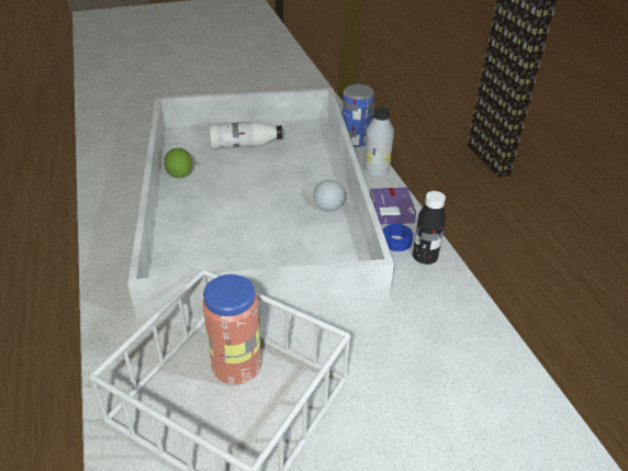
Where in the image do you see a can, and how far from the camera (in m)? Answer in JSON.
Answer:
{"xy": [358, 112], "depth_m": 1.271}

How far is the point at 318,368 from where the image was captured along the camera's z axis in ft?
2.814

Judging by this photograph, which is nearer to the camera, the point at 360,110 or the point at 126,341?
the point at 126,341

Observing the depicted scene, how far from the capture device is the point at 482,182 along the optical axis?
2719 mm

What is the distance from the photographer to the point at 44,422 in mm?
1747

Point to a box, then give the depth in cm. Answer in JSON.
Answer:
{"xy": [393, 205], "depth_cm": 112.5}

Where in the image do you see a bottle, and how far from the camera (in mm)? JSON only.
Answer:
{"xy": [379, 144], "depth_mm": 1196}

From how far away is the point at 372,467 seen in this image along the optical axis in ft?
2.469

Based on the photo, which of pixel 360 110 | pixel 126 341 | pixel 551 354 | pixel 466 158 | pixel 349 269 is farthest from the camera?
pixel 466 158

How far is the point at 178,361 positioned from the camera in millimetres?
871

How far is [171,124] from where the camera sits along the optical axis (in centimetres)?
137.7

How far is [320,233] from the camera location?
3.594 ft

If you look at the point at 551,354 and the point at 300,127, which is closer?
the point at 300,127

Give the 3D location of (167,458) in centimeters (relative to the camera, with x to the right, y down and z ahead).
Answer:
(-18.1, 27.6, 74.6)

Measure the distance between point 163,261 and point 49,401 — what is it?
104.2 cm

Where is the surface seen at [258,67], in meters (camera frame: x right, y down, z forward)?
(-0.151, -0.458, 1.642)

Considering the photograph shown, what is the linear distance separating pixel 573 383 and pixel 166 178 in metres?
1.408

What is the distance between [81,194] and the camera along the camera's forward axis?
3.873 ft

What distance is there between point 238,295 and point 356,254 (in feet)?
1.113

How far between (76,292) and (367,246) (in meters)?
1.452
